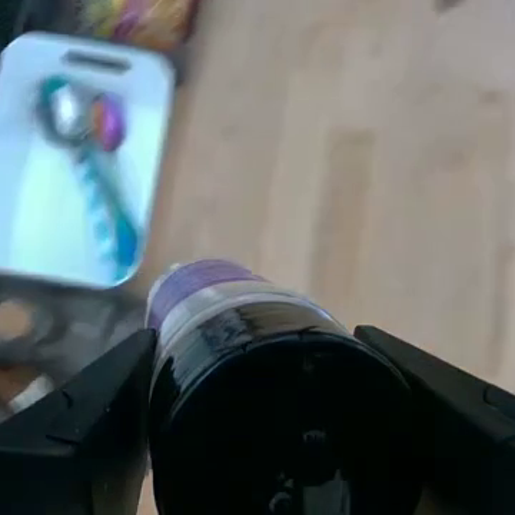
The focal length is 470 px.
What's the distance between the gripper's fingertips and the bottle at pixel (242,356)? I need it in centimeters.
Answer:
4.3 cm.
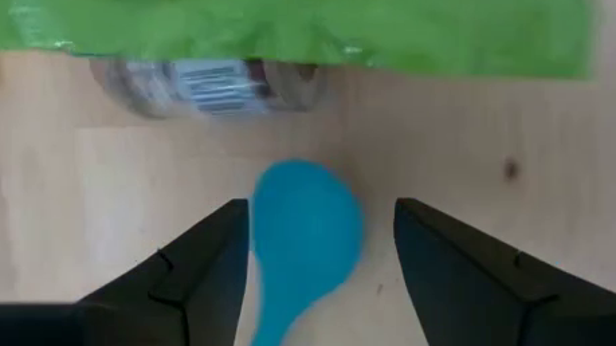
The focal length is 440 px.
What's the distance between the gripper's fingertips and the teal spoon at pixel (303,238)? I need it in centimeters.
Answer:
3.3 cm.
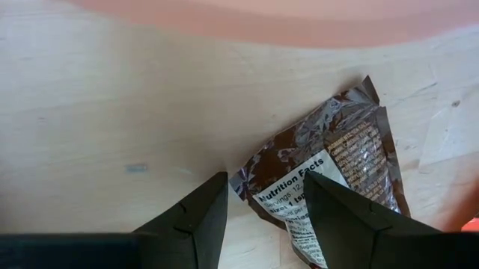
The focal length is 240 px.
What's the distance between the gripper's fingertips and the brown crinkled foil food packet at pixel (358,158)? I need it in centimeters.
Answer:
4.2 cm.
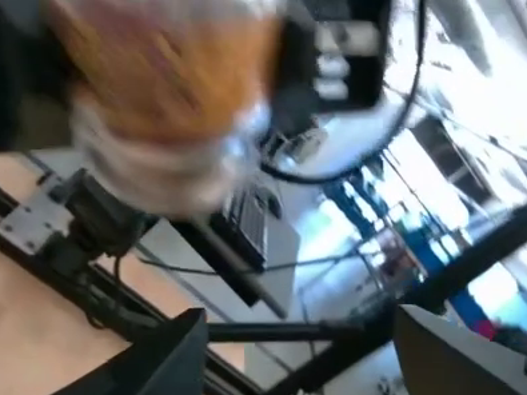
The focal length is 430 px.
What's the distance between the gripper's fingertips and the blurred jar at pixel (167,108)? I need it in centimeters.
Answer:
5.9 cm.
